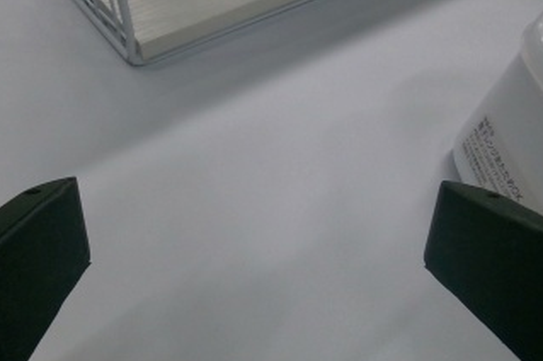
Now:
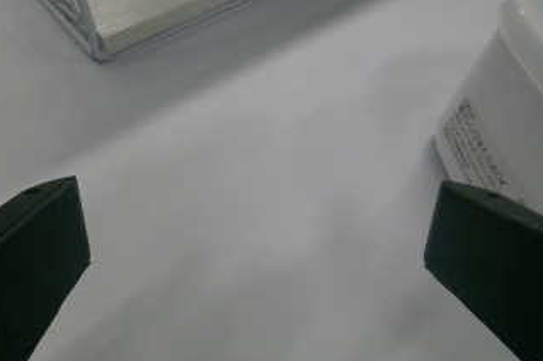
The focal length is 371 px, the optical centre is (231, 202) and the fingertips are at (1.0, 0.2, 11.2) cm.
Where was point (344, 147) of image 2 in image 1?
[364, 158]
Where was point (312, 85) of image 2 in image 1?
[337, 98]
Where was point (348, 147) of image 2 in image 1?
[368, 158]
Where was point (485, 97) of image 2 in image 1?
[505, 116]
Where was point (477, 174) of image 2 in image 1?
[494, 188]
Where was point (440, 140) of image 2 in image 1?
[458, 154]
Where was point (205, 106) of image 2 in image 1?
[233, 113]
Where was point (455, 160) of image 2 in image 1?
[472, 174]
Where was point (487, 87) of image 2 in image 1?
[507, 107]
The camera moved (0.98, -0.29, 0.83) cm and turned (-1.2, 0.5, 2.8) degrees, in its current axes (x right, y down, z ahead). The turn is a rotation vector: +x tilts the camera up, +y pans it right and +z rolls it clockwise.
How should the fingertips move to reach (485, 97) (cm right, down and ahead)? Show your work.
In image 1: (505, 116)
Lens distortion: small
Corrected for the turn = (505, 116) rotated by (1.2, -0.5, -2.8) degrees = (497, 95)
Disparity in x = 497 - 485 = 12 px
Pixels from centre = 497 - 231 = 266 px
Depth = (focal length * move right - pixels from centre * move ahead) / disparity = (371 * 0.98 - 266 * 0.83) / 12 = (363.58 - 220.78) / 12 = 142.8 / 12 = 11.9 cm
Right of the camera ~ 8.3 cm
Down from the camera ~ -3.4 cm
From the fingertips = (right, down, depth) - fingertips = (8.3, -3.4, 11.9) - (1.0, 0.2, 11.2) = (7.3, -3.6, 0.7) cm
Is that point where the fingertips would close? no
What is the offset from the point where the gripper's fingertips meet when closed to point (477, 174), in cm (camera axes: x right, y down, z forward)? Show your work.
In image 1: (494, 188)
Lens distortion: small
Corrected for the turn = (494, 188) rotated by (1.2, -0.5, -2.8) degrees = (488, 168)
Disparity in x = 488 - 477 = 11 px
Pixels from centre = 488 - 231 = 257 px
Depth = (focal length * move right - pixels from centre * move ahead) / disparity = (371 * 0.98 - 257 * 0.83) / 11 = (363.58 - 213.31) / 11 = 150.27 / 11 = 13.7 cm
Right of the camera = (x - centre x) * depth / focal length = (477 - 231) * 13.7 / 371 = 9.1 cm
Down from the camera = (y - centre y) * depth / focal length = (174 - 202) * 13.7 / 371 = -1.0 cm
From the fingertips = (right, down, depth) - fingertips = (9.1, -1.0, 13.7) - (1.0, 0.2, 11.2) = (8.1, -1.2, 2.5) cm
Is that point where the fingertips would close? no
